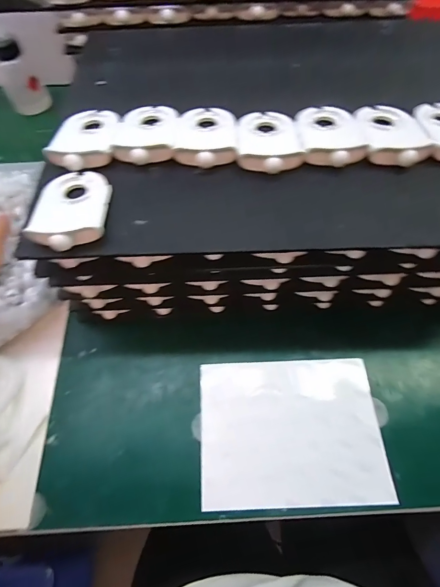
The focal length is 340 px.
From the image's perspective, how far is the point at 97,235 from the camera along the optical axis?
0.281 metres

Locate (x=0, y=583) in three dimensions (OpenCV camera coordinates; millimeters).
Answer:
(-470, 622, 717)

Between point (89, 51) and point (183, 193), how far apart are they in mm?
287

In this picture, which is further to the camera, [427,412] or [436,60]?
[436,60]

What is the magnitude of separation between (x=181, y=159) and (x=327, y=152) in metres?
0.132

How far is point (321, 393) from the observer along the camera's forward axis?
1.107ft

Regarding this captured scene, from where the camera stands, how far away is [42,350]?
0.392 m

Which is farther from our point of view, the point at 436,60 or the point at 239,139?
the point at 436,60

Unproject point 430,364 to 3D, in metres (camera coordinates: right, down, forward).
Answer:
(0.226, 0.076, 0.365)

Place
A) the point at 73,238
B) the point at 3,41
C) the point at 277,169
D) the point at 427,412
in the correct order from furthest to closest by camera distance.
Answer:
1. the point at 3,41
2. the point at 427,412
3. the point at 277,169
4. the point at 73,238

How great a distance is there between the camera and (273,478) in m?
0.313

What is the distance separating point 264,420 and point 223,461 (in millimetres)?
54

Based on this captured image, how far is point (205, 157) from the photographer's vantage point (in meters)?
0.311

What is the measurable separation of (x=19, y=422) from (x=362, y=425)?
1.089 feet

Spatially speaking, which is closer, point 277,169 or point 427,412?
point 277,169

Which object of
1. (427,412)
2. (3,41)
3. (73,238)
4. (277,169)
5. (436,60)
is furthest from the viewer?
(3,41)

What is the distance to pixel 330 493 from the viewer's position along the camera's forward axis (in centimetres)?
29.9

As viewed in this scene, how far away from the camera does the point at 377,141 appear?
0.319 m

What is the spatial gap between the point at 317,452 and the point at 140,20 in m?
0.580

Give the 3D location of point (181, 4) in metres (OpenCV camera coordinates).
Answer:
(-0.051, -0.386, 0.474)

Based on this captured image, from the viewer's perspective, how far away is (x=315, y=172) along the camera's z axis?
1.038 ft

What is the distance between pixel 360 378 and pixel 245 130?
273 millimetres

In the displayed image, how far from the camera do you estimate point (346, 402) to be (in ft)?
1.106
